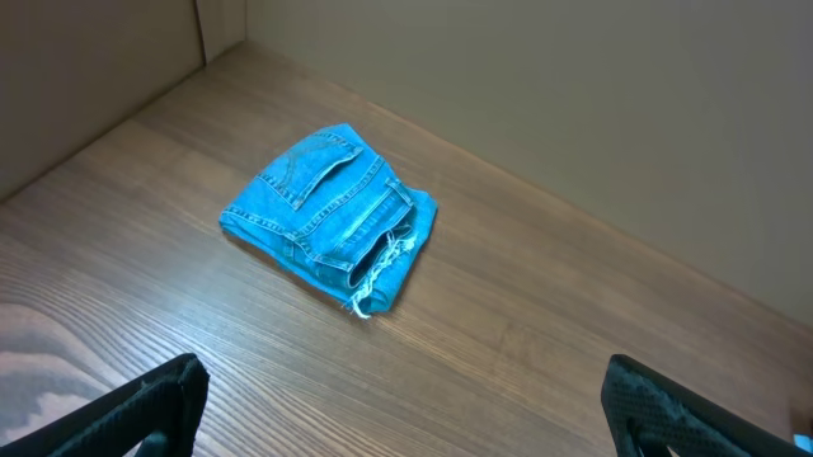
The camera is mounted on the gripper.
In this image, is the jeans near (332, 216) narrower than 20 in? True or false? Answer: true
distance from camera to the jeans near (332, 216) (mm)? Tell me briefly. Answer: The jeans near (332, 216) appears at a camera distance of 525 mm.
